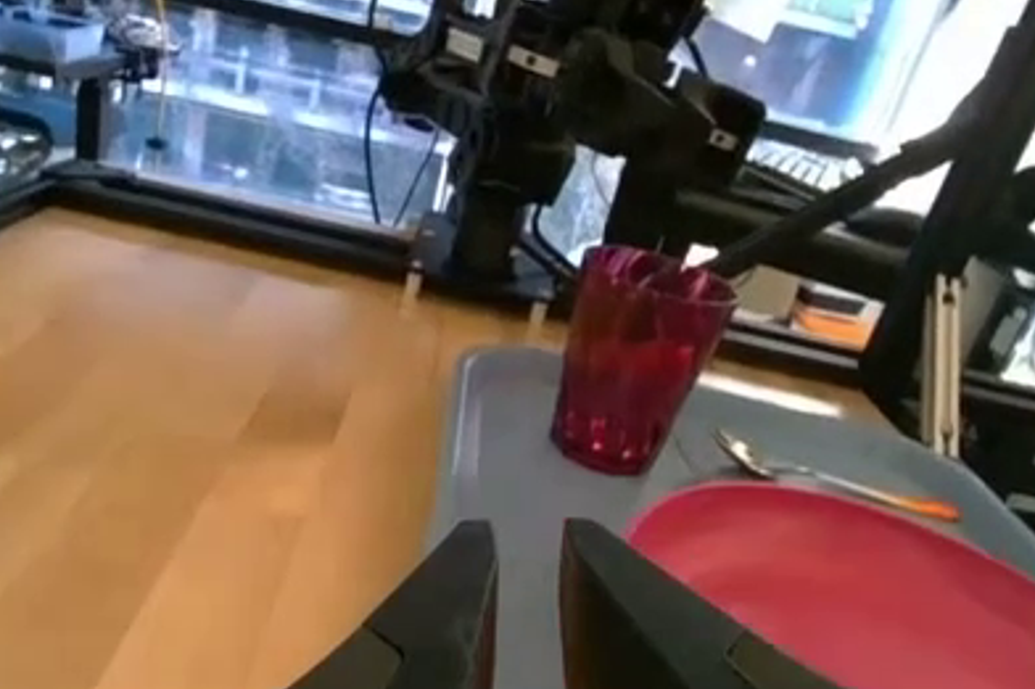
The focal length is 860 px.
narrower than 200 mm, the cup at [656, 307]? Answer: Yes
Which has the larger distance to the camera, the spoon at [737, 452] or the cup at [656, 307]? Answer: The spoon
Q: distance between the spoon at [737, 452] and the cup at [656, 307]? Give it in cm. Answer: 14.7 cm
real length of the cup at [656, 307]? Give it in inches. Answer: 5.1 in
